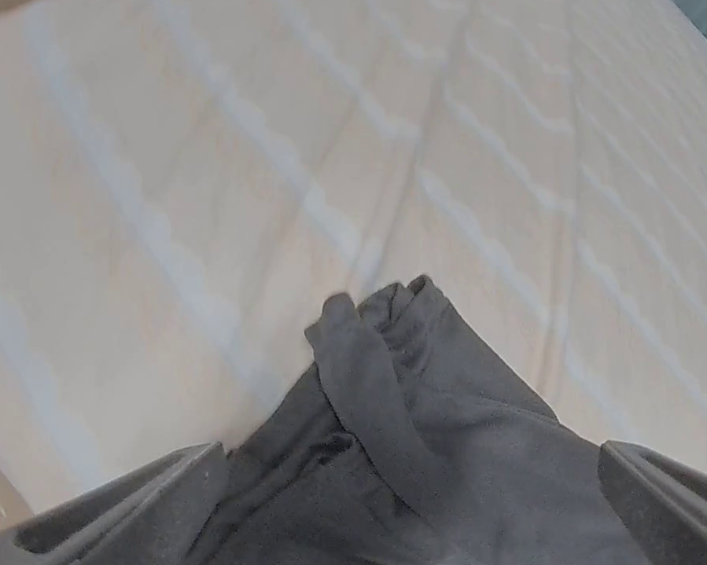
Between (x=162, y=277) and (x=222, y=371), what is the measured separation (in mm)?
48

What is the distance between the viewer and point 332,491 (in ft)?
0.49

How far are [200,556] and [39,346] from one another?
0.337 ft

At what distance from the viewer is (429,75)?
0.27 metres

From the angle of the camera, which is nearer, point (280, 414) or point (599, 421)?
point (280, 414)

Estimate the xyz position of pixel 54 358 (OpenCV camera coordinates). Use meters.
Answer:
(-0.122, 0.032, 0.148)

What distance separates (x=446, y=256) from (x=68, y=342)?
0.19 meters

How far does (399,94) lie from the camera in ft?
0.84

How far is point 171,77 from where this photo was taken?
0.670ft

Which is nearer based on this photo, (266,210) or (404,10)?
(266,210)

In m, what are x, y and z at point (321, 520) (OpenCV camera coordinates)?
(-0.014, 0.090, 0.144)

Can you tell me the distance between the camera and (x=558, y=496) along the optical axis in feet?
0.55

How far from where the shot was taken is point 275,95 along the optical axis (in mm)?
224

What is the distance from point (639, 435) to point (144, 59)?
379mm

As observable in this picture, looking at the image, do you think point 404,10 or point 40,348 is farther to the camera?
point 404,10

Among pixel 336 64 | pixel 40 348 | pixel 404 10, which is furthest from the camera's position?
pixel 404 10

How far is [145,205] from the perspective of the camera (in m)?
0.18

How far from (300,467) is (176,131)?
0.555 ft

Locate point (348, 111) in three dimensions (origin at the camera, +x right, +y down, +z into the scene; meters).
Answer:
(-0.005, -0.105, 0.239)

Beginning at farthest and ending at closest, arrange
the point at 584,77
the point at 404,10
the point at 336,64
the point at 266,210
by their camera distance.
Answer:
the point at 584,77 > the point at 404,10 > the point at 336,64 > the point at 266,210

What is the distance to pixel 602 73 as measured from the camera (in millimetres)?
372

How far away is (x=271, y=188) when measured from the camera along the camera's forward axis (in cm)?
20.4

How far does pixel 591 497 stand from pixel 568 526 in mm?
19
